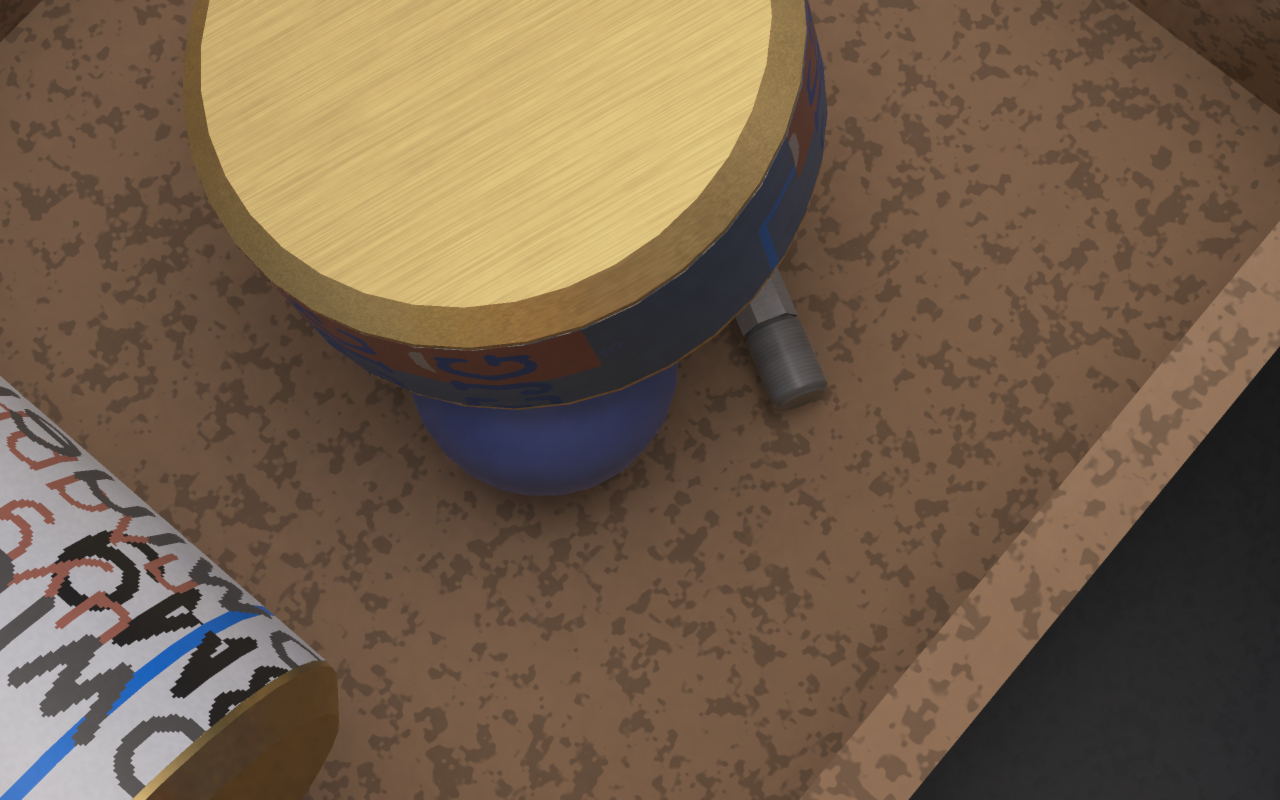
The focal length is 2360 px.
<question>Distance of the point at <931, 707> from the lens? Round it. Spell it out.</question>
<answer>eleven inches</answer>
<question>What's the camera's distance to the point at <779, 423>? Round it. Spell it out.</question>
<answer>fifteen inches</answer>
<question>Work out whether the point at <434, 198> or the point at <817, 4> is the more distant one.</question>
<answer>the point at <817, 4></answer>
